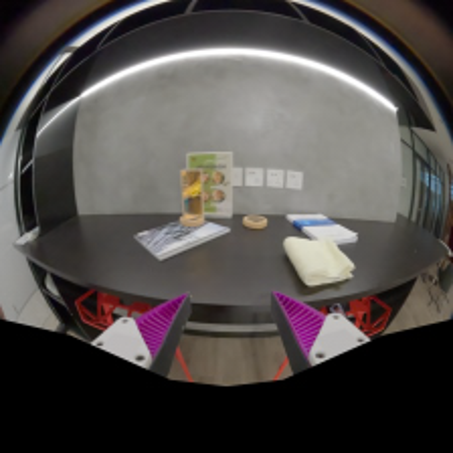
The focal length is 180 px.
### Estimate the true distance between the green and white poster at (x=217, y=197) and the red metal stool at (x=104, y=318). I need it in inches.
About 30.3 inches.

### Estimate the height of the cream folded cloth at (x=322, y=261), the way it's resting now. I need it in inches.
About 2.0 inches.

